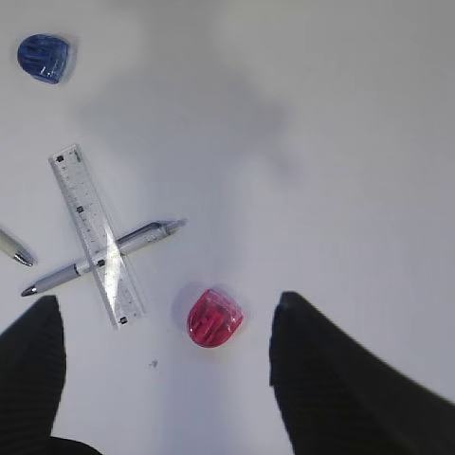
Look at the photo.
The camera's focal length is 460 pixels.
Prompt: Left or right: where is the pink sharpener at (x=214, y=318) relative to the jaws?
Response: right

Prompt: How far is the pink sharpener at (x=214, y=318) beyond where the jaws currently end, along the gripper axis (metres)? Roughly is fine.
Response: Something like 0.20 metres.

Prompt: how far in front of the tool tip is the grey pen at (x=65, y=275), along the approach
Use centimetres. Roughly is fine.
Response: 24 centimetres ahead.

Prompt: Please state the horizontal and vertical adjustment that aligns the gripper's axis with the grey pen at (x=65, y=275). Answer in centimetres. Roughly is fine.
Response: It's 8 centimetres left and 14 centimetres down.

